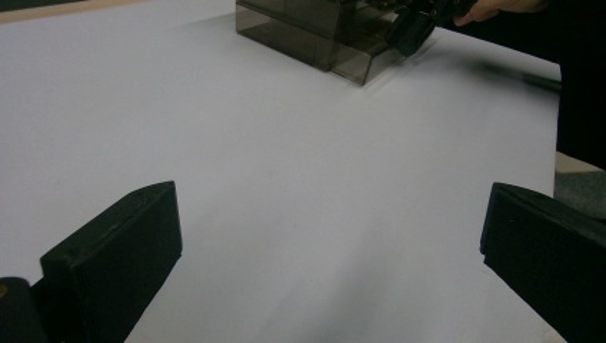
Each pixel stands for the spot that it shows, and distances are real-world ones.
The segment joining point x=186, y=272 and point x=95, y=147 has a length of 117 millimeters.
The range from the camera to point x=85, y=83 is 256 millimeters.
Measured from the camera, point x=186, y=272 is 155 millimeters away.
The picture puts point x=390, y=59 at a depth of 368 millimeters.
